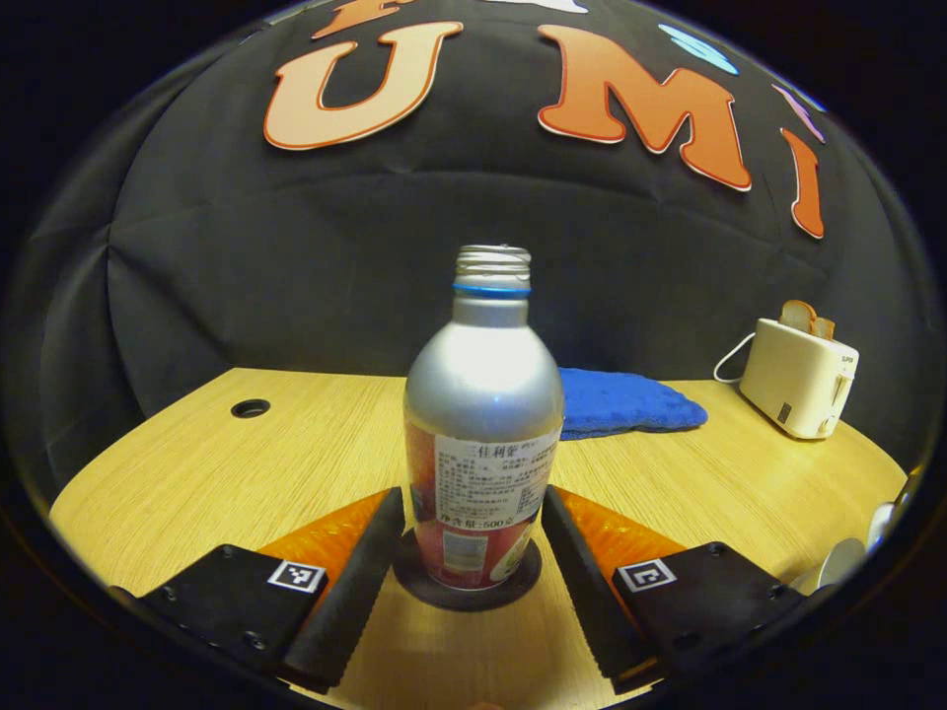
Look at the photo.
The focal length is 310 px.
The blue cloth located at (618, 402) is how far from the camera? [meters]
0.331 m
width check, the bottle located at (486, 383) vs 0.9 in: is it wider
yes
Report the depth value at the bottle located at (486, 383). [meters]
0.090 m
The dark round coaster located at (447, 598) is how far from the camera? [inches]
4.9 in
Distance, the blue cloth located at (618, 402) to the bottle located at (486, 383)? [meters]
0.297 m
